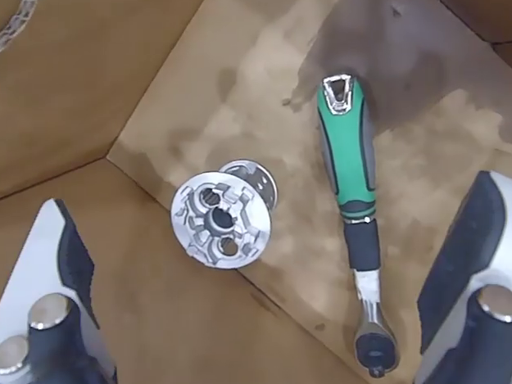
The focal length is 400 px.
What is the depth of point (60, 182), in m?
0.239
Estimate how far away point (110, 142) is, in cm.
27.3
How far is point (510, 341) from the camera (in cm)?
6.5
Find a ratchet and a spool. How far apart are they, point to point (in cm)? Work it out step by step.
Ratchet: pixel (348, 187), depth ≈ 23.0 cm
Spool: pixel (222, 218), depth ≈ 21.7 cm
Difference across the image ≈ 7.3 cm
Depth difference = 23.0 − 21.7 = 1.3 cm
Total distance = √(difference across the image² + depth difference²) = √(7.3² + 1.3²) = 7.4 cm
